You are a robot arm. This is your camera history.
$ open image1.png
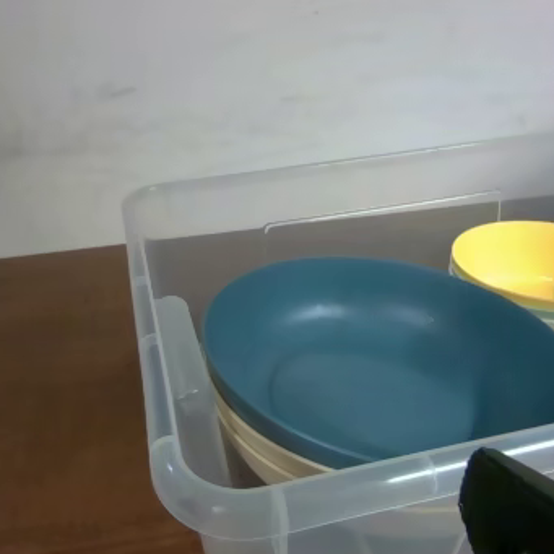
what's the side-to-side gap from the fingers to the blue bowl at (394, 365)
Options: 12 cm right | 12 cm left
12 cm right
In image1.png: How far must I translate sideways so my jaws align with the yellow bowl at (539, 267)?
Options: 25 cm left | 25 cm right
25 cm right
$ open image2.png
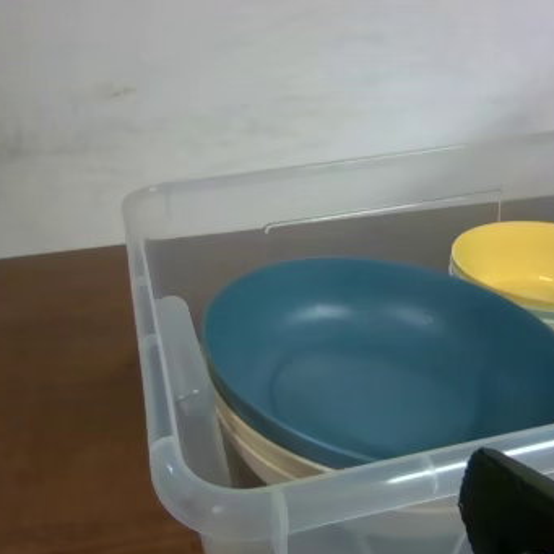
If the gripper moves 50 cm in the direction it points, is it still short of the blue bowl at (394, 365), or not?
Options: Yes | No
No
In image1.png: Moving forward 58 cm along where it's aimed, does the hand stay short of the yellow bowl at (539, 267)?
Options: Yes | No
No
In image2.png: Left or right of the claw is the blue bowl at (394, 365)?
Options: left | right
right
